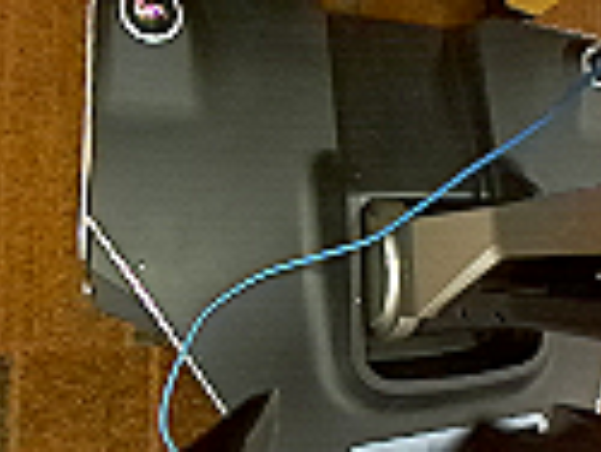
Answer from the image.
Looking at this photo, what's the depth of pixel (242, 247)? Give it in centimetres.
40.2
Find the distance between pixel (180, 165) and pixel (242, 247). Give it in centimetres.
9.3
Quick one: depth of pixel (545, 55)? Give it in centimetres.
53.2
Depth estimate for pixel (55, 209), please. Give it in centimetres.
65.6
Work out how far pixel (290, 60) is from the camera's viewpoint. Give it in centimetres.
44.4
